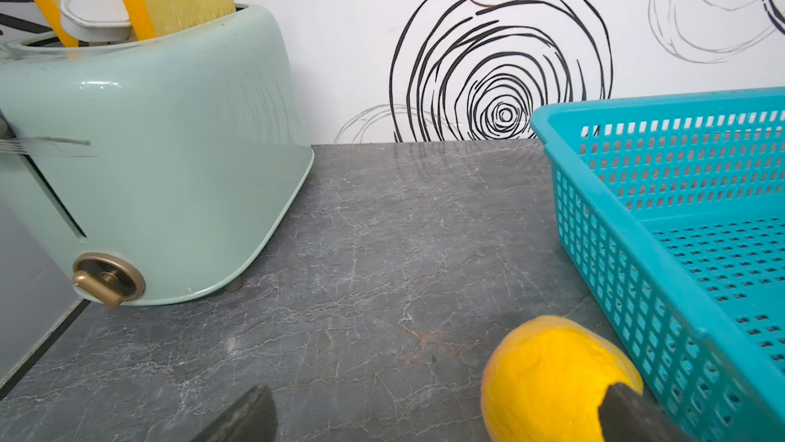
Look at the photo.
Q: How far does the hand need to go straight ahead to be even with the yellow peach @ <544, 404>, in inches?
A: Something like 1 in.
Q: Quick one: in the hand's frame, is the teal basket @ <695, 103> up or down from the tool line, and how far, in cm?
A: Move 3 cm up.
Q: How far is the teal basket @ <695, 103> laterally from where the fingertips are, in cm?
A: 22 cm to the right, approximately.
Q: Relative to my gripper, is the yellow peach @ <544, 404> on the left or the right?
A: My answer: right.
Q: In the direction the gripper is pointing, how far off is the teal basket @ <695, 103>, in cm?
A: Around 23 cm forward.
